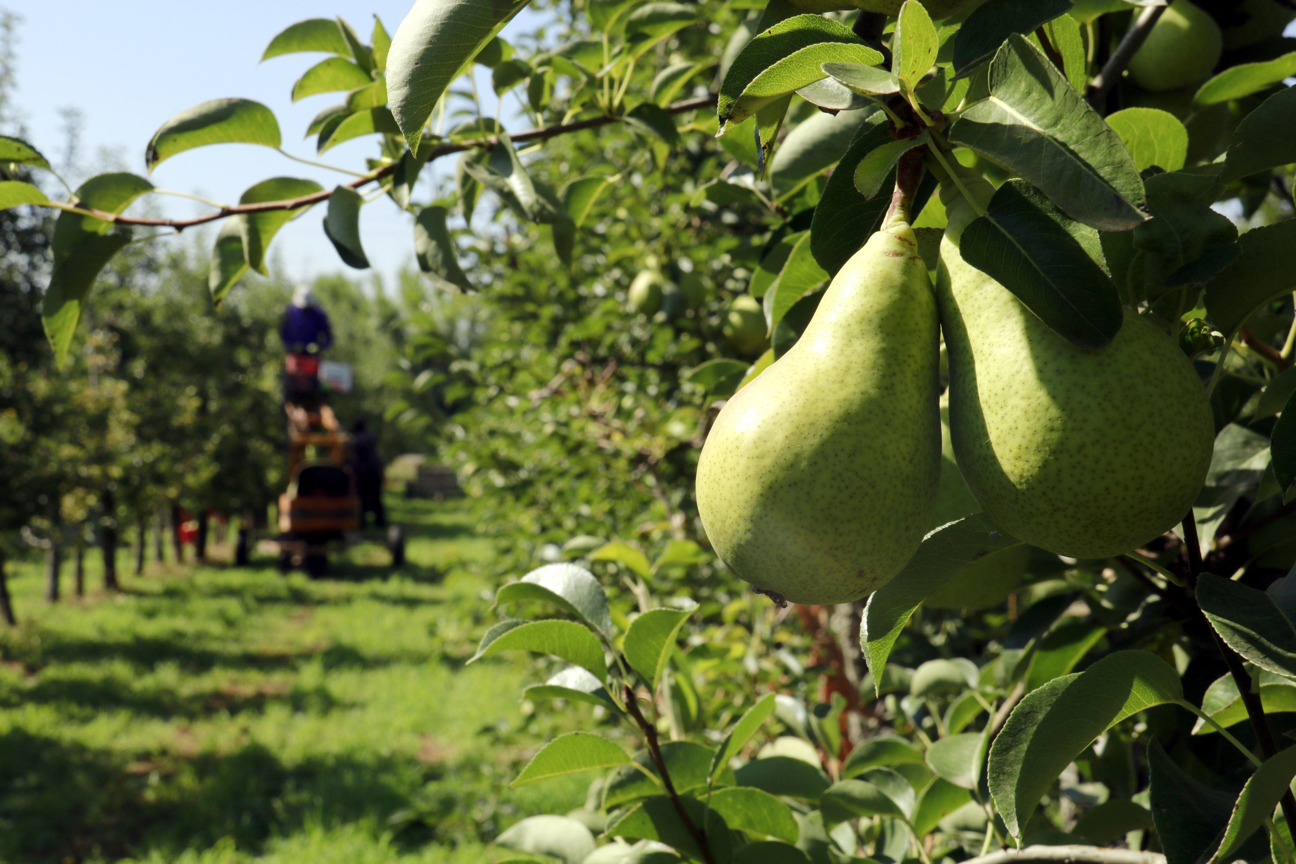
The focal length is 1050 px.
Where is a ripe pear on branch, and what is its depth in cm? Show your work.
Position in the image: (834, 435)
Opposite edges: (775, 595), (919, 163)
Size in pixels = √((919 - 775)² + (595 - 163)²) = 455 px
Real size ≈ 13.5 cm
Depth = focal length · real size / size in pixels = 1050 · 13.5 / 455 = 31.2 cm
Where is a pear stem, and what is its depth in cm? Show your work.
Position in the image: (905, 188)
Opposite edges: (892, 226), (916, 148)
Size in pixels = √((916 - 892)² + (226 - 148)²) = 82 px
Real size ≈ 2.5 cm
Depth = focal length · real size / size in pixels = 1050 · 2.5 / 82 = 32.0 cm
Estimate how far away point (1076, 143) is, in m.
0.274
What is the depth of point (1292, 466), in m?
0.314
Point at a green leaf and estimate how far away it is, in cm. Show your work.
Position in the image: (1054, 139)
Opposite edges: (992, 77), (1137, 224)
Size in pixels = √((1137 - 992)² + (224 - 77)²) = 206 px
Real size ≈ 5.5 cm
Depth = focal length · real size / size in pixels = 1050 · 5.5 / 206 = 28.0 cm
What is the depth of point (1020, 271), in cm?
29.2
